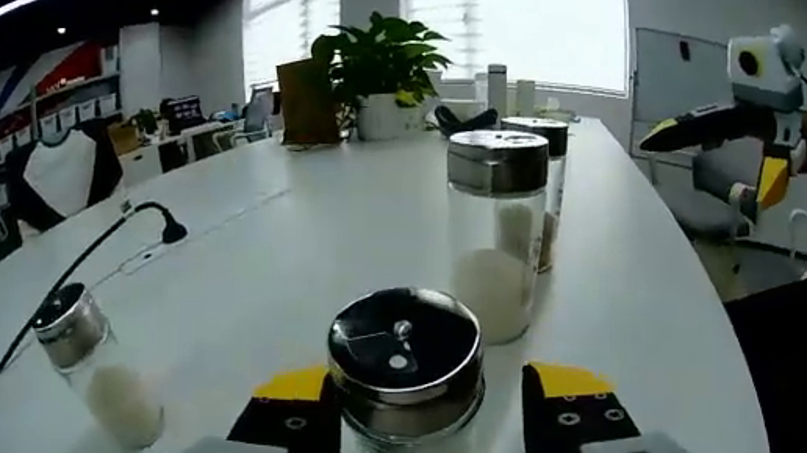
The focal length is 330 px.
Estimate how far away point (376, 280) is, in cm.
26.1
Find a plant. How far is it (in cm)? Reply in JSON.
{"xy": [387, 57], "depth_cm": 76.3}
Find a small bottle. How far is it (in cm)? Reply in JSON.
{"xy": [554, 130], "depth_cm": 21.9}
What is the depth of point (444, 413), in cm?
7.3
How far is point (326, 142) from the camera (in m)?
0.867
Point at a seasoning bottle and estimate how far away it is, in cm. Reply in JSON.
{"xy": [498, 169], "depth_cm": 14.6}
